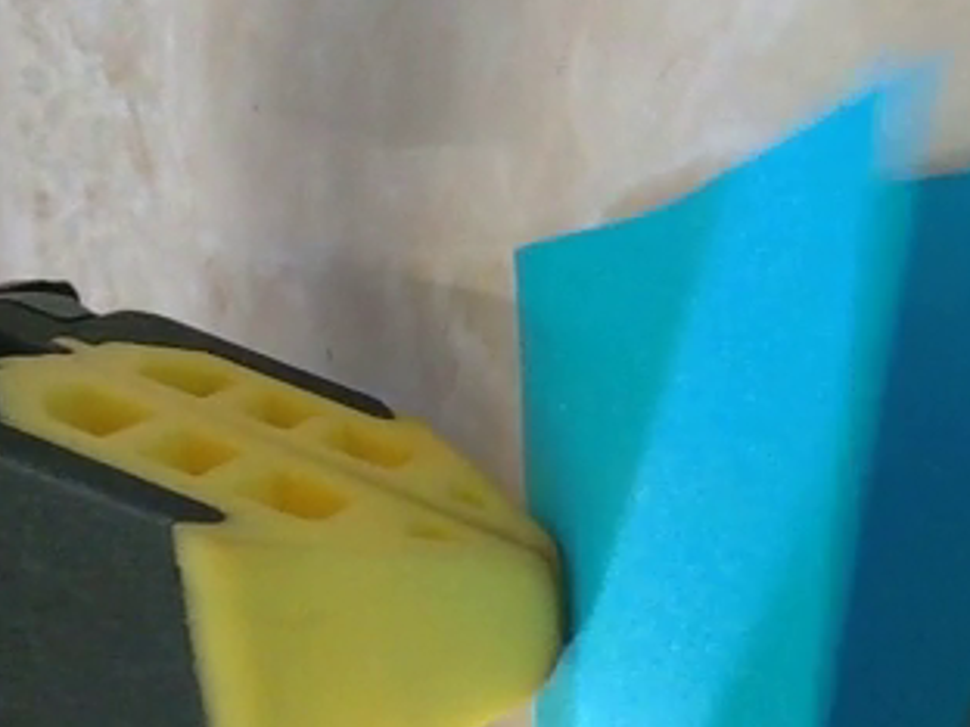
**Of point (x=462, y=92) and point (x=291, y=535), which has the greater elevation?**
Point (x=291, y=535).

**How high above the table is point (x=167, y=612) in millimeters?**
47 mm.

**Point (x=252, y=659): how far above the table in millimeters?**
41 mm.

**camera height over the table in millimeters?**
72 mm.

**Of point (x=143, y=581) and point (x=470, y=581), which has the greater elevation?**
Point (x=143, y=581).

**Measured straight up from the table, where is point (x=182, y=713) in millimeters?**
46 mm.

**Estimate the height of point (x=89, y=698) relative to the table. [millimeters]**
53 mm.

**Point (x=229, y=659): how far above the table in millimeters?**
43 mm.

